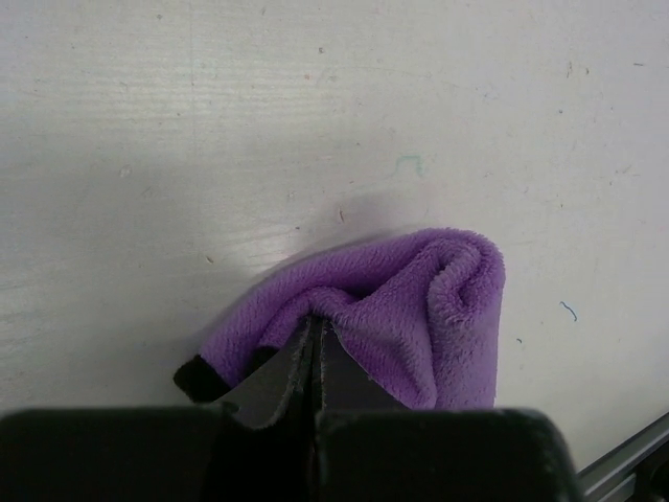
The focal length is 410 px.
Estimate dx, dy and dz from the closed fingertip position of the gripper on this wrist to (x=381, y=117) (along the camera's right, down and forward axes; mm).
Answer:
(23, -76, 4)

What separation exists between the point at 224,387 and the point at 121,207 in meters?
0.07

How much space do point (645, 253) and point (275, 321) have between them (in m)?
0.27

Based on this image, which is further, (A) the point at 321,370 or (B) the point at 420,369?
(B) the point at 420,369

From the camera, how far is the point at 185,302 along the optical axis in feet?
0.43

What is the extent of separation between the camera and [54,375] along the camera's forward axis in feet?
0.38

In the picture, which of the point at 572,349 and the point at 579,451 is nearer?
the point at 572,349

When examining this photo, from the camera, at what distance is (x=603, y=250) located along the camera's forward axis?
24.7 cm

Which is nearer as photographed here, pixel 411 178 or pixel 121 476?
pixel 121 476

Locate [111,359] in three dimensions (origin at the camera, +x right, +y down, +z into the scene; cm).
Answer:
(-7.0, 3.2, 12.4)

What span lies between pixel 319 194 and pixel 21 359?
0.10 m

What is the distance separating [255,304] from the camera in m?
0.14

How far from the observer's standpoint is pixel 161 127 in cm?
11.8

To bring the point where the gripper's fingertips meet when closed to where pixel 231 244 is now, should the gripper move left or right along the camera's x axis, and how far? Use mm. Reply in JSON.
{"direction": "left", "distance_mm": 28}

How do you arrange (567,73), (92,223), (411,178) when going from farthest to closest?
(567,73) > (411,178) > (92,223)

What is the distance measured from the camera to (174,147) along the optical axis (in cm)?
12.0

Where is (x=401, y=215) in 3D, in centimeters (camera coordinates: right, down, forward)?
(2.5, -1.6, 16.7)

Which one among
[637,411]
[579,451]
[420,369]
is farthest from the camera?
[637,411]

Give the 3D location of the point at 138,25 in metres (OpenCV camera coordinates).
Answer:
(-0.055, -0.063, 0.110)

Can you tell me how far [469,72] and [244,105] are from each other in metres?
0.10

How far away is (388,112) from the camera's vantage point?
0.15m

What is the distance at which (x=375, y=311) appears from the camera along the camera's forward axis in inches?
5.39

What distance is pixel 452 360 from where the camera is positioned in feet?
0.46

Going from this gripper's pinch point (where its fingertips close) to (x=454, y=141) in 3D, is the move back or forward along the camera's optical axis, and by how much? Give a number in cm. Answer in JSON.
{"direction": "forward", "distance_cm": 2.4}

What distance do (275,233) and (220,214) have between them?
0.02 metres

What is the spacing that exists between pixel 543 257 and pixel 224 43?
0.18 meters

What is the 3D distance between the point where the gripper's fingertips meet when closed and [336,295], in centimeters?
1.3
